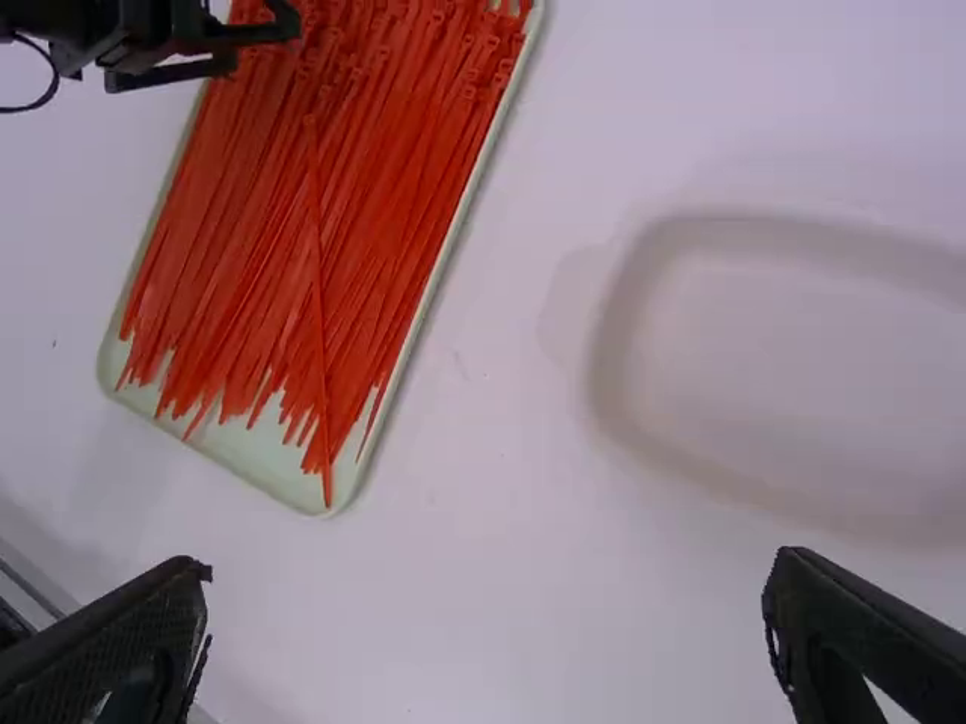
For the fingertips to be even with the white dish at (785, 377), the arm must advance 19.3 centimetres.
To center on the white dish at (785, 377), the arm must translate right.
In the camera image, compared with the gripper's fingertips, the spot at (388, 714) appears lower.
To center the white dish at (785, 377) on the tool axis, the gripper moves 14.8 centimetres right and 5.9 centimetres down.
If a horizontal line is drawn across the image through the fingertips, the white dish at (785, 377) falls above it.
